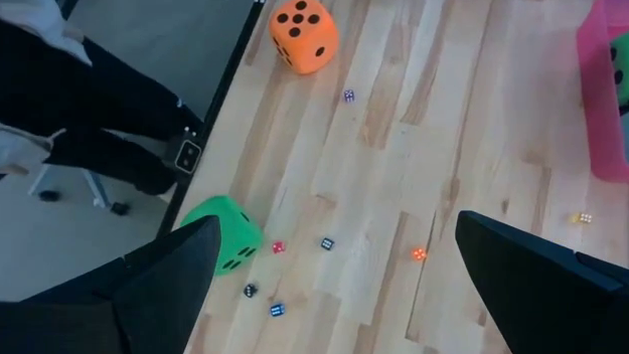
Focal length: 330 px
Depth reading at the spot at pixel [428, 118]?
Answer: 48.0 cm.
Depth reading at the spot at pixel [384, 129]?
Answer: 48.6 cm.
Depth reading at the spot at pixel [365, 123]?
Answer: 49.3 cm.
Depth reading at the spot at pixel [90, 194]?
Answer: 145.4 cm.
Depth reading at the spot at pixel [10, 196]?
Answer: 151.7 cm.
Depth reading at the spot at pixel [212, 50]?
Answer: 159.0 cm.
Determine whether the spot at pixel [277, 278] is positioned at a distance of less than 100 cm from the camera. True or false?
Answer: True.
